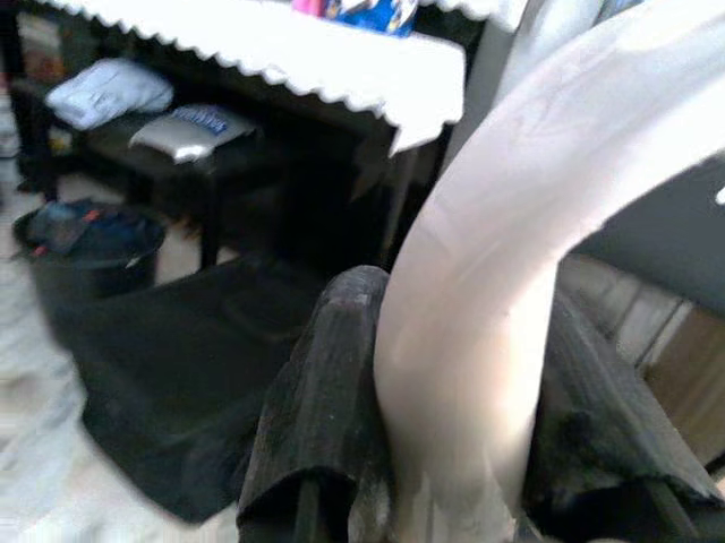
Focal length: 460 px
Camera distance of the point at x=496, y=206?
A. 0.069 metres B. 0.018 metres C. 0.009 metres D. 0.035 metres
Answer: A. 0.069 metres
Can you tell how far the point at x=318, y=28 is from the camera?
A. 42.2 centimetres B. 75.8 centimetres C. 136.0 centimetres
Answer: B. 75.8 centimetres
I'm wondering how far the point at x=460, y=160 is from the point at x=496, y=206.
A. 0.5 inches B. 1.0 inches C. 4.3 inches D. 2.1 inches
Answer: A. 0.5 inches
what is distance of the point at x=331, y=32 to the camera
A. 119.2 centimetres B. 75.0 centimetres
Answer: B. 75.0 centimetres
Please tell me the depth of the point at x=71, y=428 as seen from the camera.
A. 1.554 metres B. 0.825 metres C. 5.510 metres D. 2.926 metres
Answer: B. 0.825 metres
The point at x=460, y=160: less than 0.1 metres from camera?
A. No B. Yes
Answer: B. Yes
